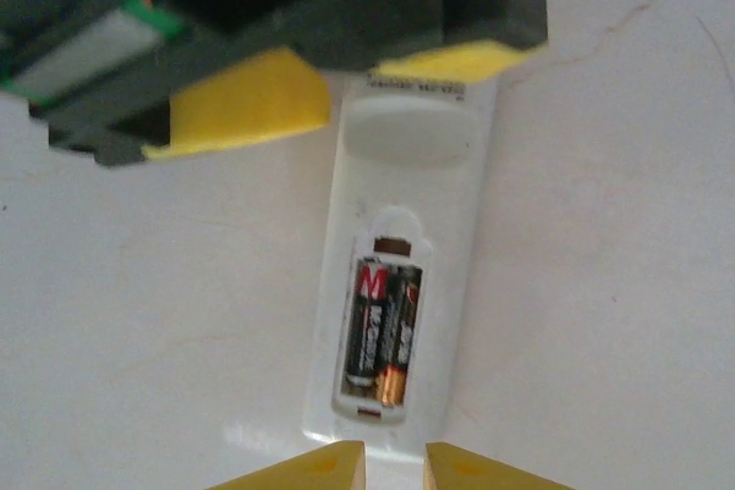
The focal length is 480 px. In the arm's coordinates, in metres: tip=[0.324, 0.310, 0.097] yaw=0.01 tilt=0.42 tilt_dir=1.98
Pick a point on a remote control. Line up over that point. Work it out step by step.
Remote control: pixel (355, 208)
Where the gripper would land: (427, 380)
Gap right in the image ≈ -0.023 m
Gap up in the image ≈ 0.055 m
Image right, in the arm's axes = (cos(yaw), sin(yaw)) = (cos(0.01), sin(0.01)) = (1.000, 0.010)
Image up, in the arm's axes = (-sin(yaw), cos(yaw)) = (-0.010, 1.000)
Move = gap right × image right + gap up × image up = -0.023 × (1.000, 0.010) + 0.055 × (-0.010, 1.000) = (-0.024, 0.055) m
Goal = tip + move = (0.324, 0.310) + (-0.024, 0.055) = (0.300, 0.365) m
Distance to move = √((-0.024)² + 0.055²) = 0.060 m
Lined up before moving (within 0.02 m)? 0.060 ≥ 0.02, so no
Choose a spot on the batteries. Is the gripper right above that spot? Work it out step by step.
Batteries: pixel (383, 330)
Where the gripper would land: (427, 380)
Gap right in the image ≈ -0.015 m
Gap up in the image ≈ 0.016 m
Image right, in the arm's axes = (cos(yaw), sin(yaw)) = (cos(0.01), sin(0.01)) = (1.000, 0.010)
Image up, in the arm's axes = (-sin(yaw), cos(yaw)) = (-0.010, 1.000)
Move = gap right × image right + gap up × image up = -0.015 × (1.000, 0.010) + 0.016 × (-0.010, 1.000) = (-0.015, 0.016) m
Goal = tip + move = (0.324, 0.310) + (-0.015, 0.016) = (0.309, 0.326) m
Distance to move = √((-0.015)² + 0.016²) = 0.022 m
Lined up (within 0.02 m)? 0.022 ≥ 0.02, so no
